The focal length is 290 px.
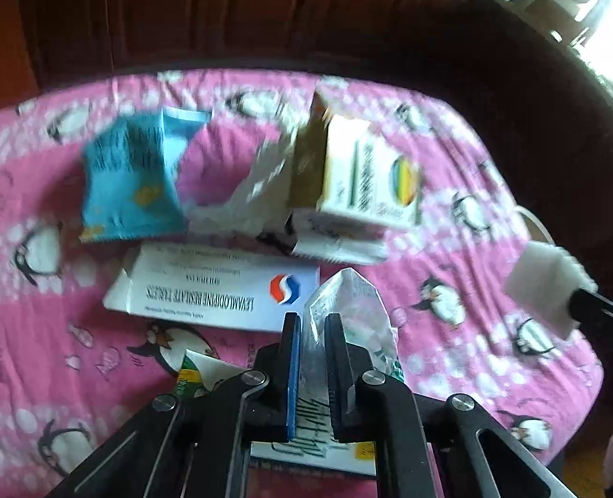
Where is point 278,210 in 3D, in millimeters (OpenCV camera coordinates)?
(-15, -20, 152)

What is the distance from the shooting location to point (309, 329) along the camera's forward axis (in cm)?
12.2

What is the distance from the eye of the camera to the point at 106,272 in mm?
158

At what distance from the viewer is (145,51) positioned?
830 mm

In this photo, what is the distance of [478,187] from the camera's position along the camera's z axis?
0.954 feet

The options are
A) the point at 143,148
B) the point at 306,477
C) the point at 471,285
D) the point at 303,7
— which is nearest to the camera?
the point at 306,477

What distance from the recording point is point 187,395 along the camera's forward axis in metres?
0.113

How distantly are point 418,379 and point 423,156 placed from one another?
0.225 metres

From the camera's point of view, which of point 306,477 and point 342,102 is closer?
point 306,477

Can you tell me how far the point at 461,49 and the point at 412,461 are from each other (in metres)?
1.694

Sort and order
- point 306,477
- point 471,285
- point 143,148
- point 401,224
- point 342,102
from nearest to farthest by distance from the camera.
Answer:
1. point 306,477
2. point 143,148
3. point 401,224
4. point 471,285
5. point 342,102

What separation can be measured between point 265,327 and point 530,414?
8.58 inches

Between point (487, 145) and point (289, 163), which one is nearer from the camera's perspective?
point (289, 163)

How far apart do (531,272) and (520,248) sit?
0.202 metres

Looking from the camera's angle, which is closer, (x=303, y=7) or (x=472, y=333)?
(x=472, y=333)

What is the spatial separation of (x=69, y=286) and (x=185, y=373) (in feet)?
0.363

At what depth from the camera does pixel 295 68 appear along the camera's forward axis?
3.778 feet

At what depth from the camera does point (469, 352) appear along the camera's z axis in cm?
19.7

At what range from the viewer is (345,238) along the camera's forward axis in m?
0.184

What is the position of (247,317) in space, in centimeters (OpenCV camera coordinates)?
(-3.3, 3.8, 15.5)

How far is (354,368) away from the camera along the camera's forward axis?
88mm

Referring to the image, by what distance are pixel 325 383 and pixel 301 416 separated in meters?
0.030

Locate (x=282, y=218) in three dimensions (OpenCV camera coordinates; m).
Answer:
(-0.013, -0.017, 0.156)
